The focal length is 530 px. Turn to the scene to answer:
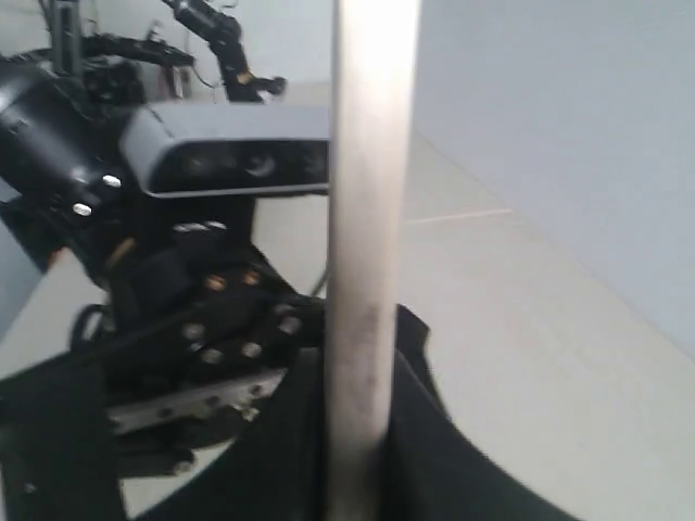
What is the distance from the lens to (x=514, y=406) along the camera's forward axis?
0.480m

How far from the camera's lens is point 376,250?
0.077m

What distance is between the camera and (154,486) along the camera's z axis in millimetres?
419

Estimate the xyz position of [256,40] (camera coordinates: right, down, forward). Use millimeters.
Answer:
(-294, -659, 1779)

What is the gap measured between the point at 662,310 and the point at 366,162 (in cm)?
59.1

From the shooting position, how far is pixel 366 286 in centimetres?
7.9

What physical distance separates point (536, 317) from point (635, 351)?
10.0 centimetres

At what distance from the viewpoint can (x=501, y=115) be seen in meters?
0.868

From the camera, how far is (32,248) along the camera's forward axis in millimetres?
1152

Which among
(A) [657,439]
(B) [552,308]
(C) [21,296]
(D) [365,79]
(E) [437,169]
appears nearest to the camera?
(D) [365,79]

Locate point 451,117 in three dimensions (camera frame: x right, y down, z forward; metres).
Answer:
(0.211, -0.244, 1.071)

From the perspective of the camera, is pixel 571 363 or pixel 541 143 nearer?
pixel 571 363

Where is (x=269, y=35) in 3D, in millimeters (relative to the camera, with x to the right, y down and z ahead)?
(-250, -675, 1772)

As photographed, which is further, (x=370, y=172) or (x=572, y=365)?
(x=572, y=365)

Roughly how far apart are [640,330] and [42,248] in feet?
3.671

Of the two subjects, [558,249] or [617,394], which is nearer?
[617,394]

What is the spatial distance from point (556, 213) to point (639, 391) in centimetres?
30.4

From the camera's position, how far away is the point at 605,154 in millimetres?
624

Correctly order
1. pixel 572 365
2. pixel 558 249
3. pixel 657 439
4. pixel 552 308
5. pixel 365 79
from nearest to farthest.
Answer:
1. pixel 365 79
2. pixel 657 439
3. pixel 572 365
4. pixel 552 308
5. pixel 558 249

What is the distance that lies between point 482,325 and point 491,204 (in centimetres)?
33.6

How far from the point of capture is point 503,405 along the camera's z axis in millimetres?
482

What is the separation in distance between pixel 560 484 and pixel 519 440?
47 millimetres

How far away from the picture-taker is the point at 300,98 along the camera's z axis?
1.672 meters
